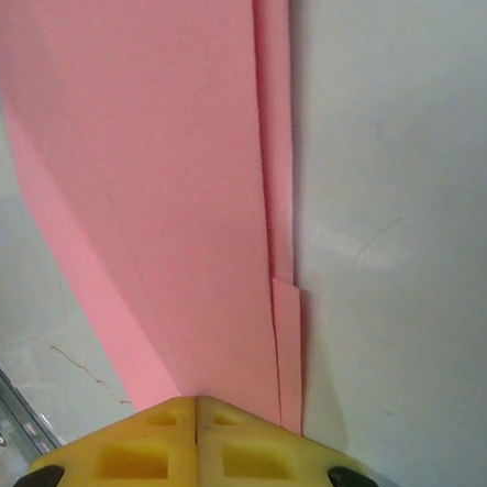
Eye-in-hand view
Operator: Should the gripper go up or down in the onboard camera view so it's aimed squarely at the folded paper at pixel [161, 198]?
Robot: Up.
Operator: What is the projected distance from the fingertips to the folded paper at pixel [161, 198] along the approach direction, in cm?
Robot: 1 cm.
